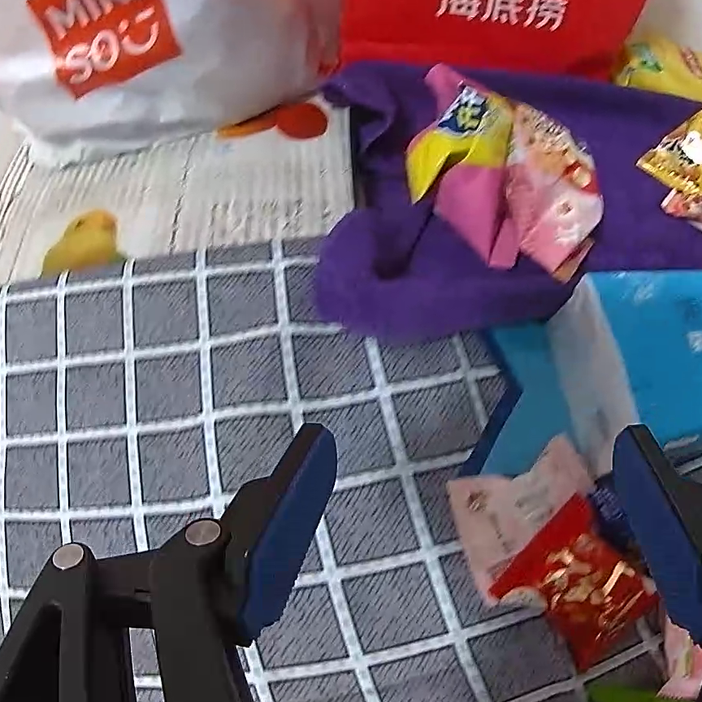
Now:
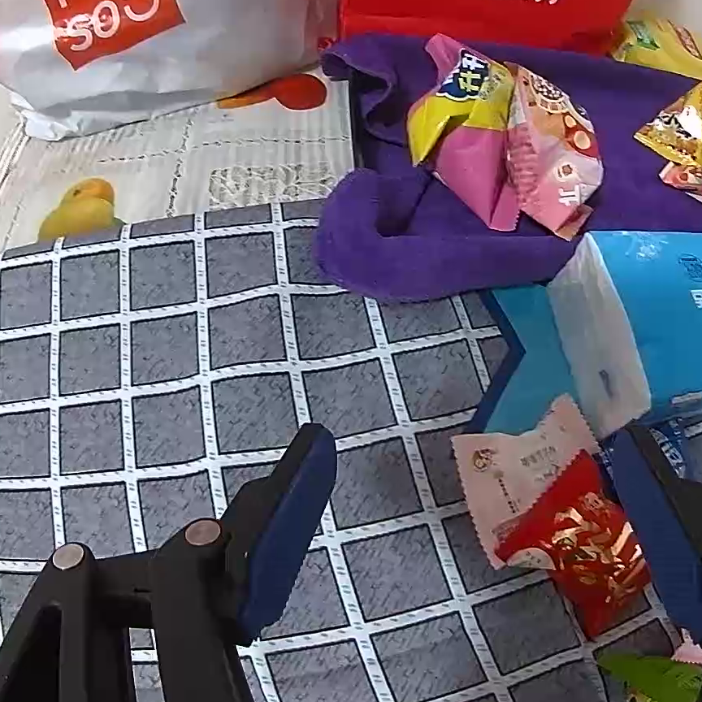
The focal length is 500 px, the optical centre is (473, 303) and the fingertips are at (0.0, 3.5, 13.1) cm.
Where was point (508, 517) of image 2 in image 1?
[501, 558]
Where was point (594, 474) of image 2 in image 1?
[587, 515]
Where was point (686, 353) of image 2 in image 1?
[681, 397]
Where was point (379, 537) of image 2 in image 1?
[378, 574]
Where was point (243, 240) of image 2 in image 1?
[244, 279]
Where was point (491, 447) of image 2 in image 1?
[485, 490]
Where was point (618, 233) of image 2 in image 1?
[616, 275]
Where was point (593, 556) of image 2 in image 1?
[584, 596]
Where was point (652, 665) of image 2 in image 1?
[640, 698]
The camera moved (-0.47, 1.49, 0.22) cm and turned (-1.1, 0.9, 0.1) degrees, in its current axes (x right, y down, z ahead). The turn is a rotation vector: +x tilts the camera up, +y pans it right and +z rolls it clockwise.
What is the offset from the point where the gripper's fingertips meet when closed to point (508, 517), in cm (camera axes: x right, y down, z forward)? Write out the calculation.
In image 1: (501, 558)
Lens distortion: too large to triangulate
Depth ≈ 17.8 cm
Right of the camera ≈ 1.3 cm
Down from the camera ≈ 8.2 cm
From the fingertips = (right, down, depth) - fingertips = (1.3, 8.2, 17.8) - (0.0, 3.5, 13.1) = (1.3, 4.7, 4.7) cm
Is that point where the fingertips would close? no
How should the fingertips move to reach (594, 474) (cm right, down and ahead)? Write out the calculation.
In image 1: (587, 515)
Lens distortion: too large to triangulate
Depth ≈ 19.0 cm
Right of the camera ≈ 4.9 cm
Down from the camera ≈ 6.9 cm
From the fingertips = (right, down, depth) - fingertips = (4.9, 6.9, 19.0) - (0.0, 3.5, 13.1) = (4.9, 3.4, 5.9) cm
Is that point where the fingertips would close? no
